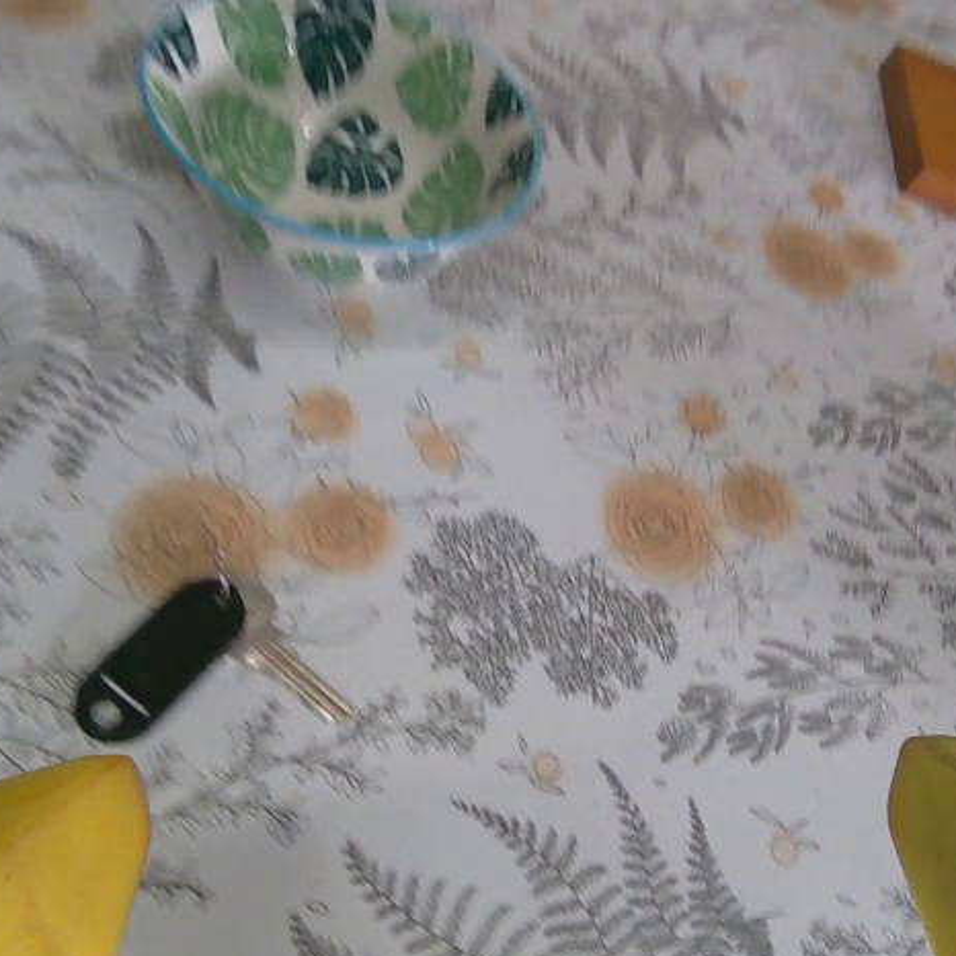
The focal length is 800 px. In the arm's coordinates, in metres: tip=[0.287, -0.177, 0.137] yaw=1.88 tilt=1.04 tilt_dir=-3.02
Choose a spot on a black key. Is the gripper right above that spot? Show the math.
Black key: pixel (165, 657)
Spot straight below the gripper: (367, 890)
Gap right in the image ≈ -0.056 m
Gap up in the image ≈ 0.051 m
Image right, in the arm's axes = (cos(yaw), sin(yaw)) = (cos(1.88), sin(1.88)) = (-0.304, 0.953)
Image up, in the arm's axes = (-sin(yaw), cos(yaw)) = (-0.953, -0.304)
Move = gap right × image right + gap up × image up = -0.056 × (-0.304, 0.953) + 0.051 × (-0.953, -0.304) = (-0.032, -0.069) m
Target = tip + move = (0.287, -0.177) + (-0.032, -0.069) = (0.255, -0.246) m
Length of the move = √((-0.032)² + (-0.069)²) = 0.076 m
Lined up (within 0.02 m)? 0.076 ≥ 0.02, so no
